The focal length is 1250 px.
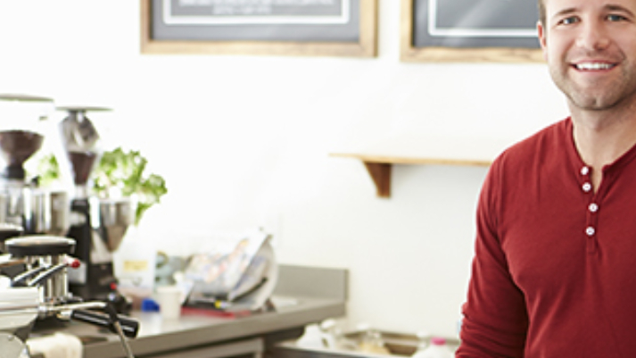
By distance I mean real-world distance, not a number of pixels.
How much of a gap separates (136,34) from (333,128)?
0.85 m

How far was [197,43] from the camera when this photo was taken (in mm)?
4159

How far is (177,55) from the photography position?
4.22m

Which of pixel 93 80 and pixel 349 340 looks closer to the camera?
pixel 349 340

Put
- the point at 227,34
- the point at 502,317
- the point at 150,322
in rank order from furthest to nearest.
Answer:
the point at 227,34 → the point at 150,322 → the point at 502,317

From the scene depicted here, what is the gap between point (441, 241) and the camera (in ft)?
12.3

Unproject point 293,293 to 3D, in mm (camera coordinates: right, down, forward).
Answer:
(-81, 369, 4035)

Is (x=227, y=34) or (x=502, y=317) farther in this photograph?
(x=227, y=34)

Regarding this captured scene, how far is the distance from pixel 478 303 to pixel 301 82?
6.85 ft

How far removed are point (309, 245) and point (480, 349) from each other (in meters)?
2.09

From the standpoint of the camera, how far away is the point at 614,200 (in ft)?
5.81

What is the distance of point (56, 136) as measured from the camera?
3.90 m

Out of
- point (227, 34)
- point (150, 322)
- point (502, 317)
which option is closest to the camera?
point (502, 317)

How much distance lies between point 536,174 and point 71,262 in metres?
0.84

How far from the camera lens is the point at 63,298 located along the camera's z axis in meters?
2.18

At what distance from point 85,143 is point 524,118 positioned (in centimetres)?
126

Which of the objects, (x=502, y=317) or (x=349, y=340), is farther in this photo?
(x=349, y=340)

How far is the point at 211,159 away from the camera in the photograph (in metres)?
4.19

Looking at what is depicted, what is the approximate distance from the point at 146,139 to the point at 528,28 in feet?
4.74

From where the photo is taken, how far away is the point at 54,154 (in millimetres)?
4113

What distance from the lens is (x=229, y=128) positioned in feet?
13.6

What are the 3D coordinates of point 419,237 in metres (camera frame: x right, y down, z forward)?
(0.31, 0.18, 3.79)

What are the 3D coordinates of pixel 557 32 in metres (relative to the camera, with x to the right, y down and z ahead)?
(0.34, -0.21, 1.78)
